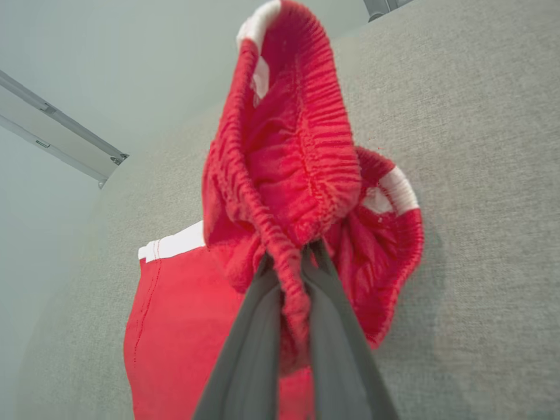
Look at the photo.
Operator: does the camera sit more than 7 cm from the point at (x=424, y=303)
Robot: yep
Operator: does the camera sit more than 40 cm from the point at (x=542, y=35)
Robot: nope
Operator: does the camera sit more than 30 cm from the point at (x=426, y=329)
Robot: nope
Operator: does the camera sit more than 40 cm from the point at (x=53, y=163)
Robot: yep
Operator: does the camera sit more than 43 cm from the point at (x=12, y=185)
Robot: yep
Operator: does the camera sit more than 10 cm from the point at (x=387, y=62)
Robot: yep
